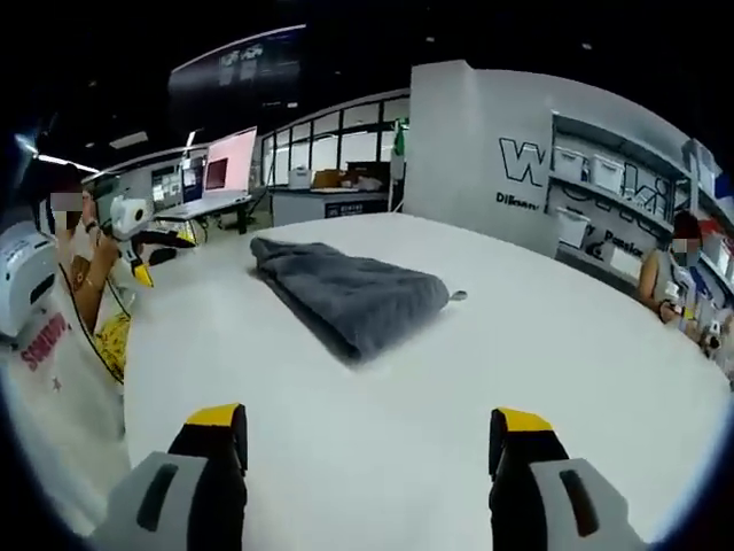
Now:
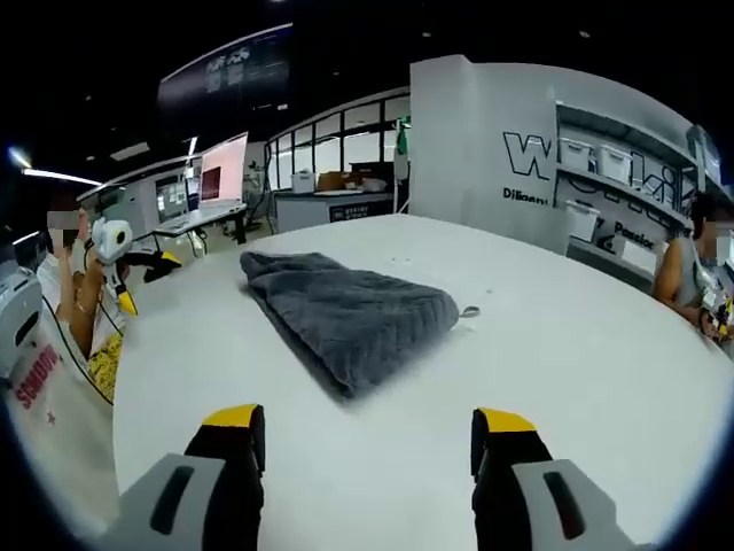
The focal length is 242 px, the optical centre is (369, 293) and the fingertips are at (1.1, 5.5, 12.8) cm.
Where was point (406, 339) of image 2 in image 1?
[405, 311]
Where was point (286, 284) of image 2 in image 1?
[295, 266]
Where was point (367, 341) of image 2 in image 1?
[372, 311]
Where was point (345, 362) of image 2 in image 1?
[354, 326]
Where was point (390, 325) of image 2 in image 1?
[391, 300]
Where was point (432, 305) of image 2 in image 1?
[426, 287]
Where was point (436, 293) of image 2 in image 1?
[429, 277]
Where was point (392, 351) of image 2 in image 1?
[393, 321]
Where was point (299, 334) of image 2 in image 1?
[311, 307]
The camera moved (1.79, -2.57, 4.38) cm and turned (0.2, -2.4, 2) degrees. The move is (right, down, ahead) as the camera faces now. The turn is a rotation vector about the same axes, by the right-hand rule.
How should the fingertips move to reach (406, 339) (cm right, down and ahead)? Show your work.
In image 1: (405, 311)
Lens distortion: small
Corrected for the turn = (405, 311) rotated by (-0.2, 2.4, -2) degrees = (416, 311)
Shift in y = 311 - 339 = -28 px
Pixels from centre = 311 - 293 = 18 px
Depth = (focal length * move down - pixels from centre * move ahead) / shift = (242 * (-2.57) - 18 * 4.38) / (-28) = (-621.94 - 78.84) / (-28) = -700.78 / (-28) = 25.0 cm
Right of the camera: about 4.0 cm
Down from the camera: about 4.9 cm
From the fingertips = (right, down, depth) - fingertips = (4.0, 4.9, 25.0) - (1.1, 5.5, 12.8) = (2.9, -0.6, 12.2) cm
Between the fingers? no
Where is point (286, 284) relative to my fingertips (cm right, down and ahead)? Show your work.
In image 1: (295, 266)
Lens distortion: too large to triangulate
Depth: about 34.3 cm
Right of the camera: about -12.3 cm
Down from the camera: about -1.4 cm
From the fingertips = (right, down, depth) - fingertips = (-12.3, -1.4, 34.3) - (1.1, 5.5, 12.8) = (-13.4, -6.9, 21.5) cm
Between the fingers? no
